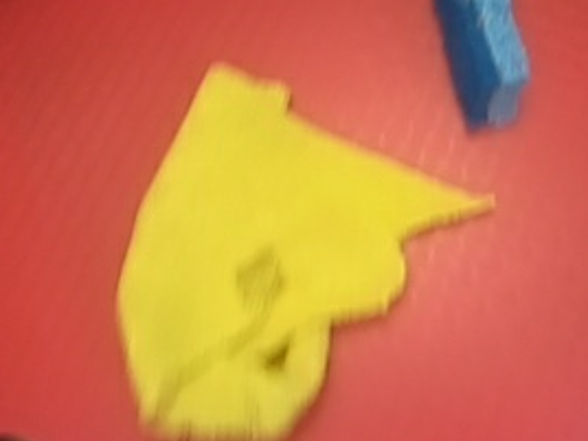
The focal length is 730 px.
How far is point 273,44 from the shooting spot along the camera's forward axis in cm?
28.8

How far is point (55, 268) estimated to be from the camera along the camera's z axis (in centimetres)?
28.0

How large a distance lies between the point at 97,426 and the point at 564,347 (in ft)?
0.551

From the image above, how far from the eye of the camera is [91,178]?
11.26 inches

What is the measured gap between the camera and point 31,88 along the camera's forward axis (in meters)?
0.299

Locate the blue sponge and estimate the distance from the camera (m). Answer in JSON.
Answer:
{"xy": [481, 25], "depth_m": 0.249}

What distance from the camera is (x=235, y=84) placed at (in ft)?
0.890

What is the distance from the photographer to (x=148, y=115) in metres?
0.289

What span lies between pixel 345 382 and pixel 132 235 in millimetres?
96

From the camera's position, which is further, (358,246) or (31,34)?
(31,34)

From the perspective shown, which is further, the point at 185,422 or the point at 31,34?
the point at 31,34

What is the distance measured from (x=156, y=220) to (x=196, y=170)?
2.3cm

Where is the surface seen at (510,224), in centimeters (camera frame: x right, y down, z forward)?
(7.9, 0.2, 26.0)

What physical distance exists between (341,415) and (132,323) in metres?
0.078

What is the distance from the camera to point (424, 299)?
25.8 cm

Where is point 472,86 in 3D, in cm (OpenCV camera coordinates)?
(6.5, -4.9, 25.8)

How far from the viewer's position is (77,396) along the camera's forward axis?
0.880 ft
